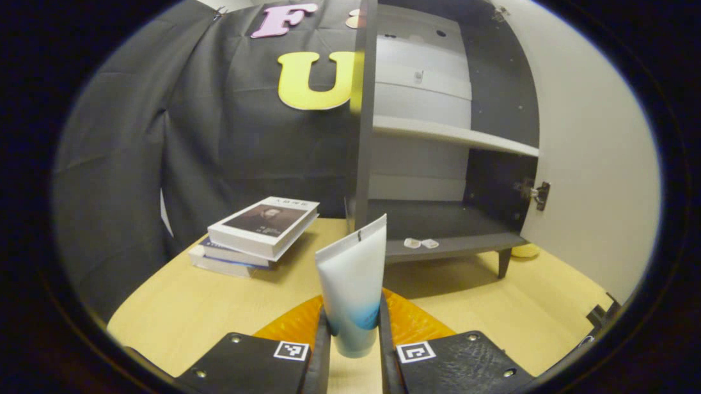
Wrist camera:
Query: Is the white tube @ (352,284) less than 10 cm away from where the picture was taken?
Result: yes
Query: How distant is the spot at (280,194) from the spot at (283,113)?
Result: Roughly 26.3 cm in a straight line.
Query: How far does the camera sit from the grey cabinet @ (446,156)?
Result: 35.0 cm or so.
